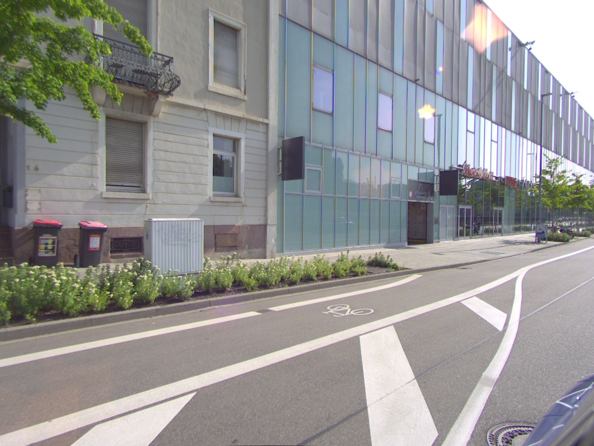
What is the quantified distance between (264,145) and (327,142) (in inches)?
152

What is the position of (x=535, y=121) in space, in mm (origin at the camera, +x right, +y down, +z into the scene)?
(24135, -9921, 39064)

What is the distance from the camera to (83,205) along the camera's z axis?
920cm

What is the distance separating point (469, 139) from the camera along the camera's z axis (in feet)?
89.0

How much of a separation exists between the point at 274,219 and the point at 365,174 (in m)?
6.62

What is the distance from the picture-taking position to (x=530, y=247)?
72.9ft

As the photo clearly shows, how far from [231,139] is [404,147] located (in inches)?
450

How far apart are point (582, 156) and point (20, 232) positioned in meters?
67.7

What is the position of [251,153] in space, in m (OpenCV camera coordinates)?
(-1.62, -2.38, 13.07)

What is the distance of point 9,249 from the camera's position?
8262 mm

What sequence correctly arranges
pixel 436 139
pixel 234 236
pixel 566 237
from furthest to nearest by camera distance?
pixel 566 237 > pixel 436 139 > pixel 234 236

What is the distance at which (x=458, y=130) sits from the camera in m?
26.1

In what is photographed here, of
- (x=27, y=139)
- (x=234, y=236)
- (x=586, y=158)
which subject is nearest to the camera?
(x=27, y=139)

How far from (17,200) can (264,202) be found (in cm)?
754

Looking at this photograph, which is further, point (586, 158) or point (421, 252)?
point (586, 158)

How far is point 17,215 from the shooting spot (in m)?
8.19

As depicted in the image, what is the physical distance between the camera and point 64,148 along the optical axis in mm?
8859

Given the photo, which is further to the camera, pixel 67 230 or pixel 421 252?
pixel 421 252

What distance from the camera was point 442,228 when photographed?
24510 millimetres

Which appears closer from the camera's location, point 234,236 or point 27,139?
point 27,139

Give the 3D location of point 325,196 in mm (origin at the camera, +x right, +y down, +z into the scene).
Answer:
(1215, -1116, 16300)

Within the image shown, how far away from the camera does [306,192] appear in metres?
15.4

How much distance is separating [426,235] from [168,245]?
68.2ft
